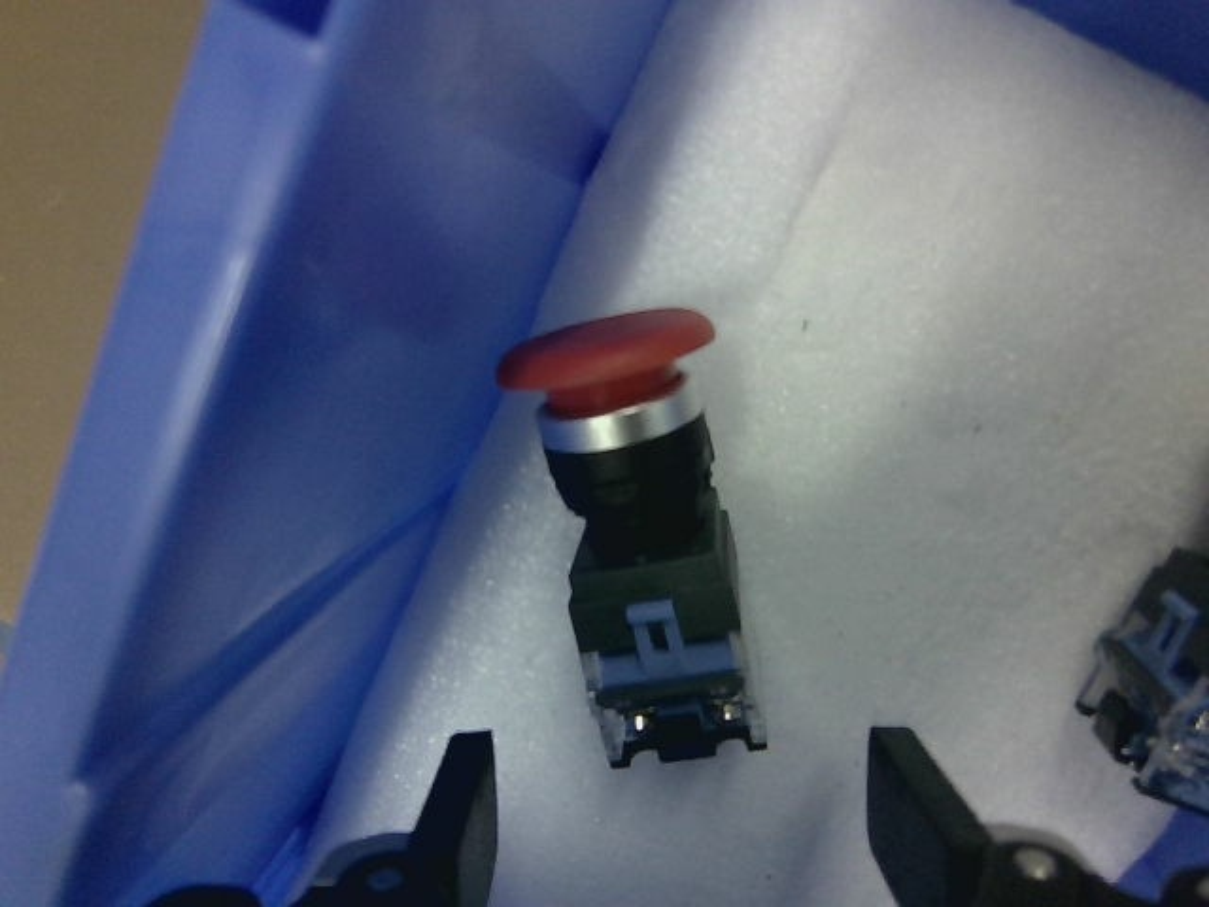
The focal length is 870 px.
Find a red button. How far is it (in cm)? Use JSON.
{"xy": [597, 367], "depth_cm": 14.2}
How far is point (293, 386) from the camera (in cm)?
9.2
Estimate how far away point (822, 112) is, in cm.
16.5
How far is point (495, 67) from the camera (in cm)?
10.1
